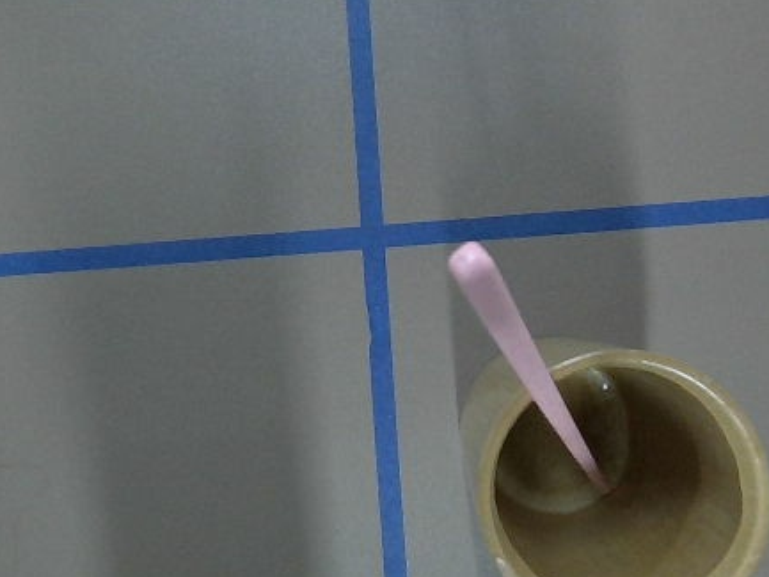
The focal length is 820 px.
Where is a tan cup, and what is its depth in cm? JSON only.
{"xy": [631, 565], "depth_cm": 26.9}
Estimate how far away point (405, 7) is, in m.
0.354
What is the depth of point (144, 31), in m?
0.358
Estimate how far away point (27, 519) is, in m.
0.363
